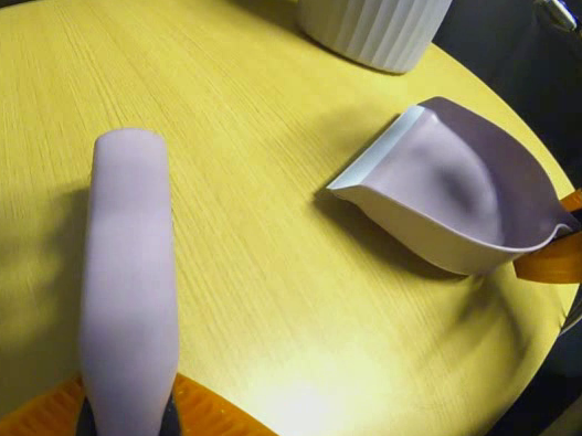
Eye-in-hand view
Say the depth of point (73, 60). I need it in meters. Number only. 0.250
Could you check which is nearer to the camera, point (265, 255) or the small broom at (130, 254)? small broom at (130, 254)
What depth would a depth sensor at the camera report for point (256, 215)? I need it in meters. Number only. 0.223
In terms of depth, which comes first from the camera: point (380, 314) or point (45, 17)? point (380, 314)
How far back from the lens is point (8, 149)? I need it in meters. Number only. 0.180
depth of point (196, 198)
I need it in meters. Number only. 0.215
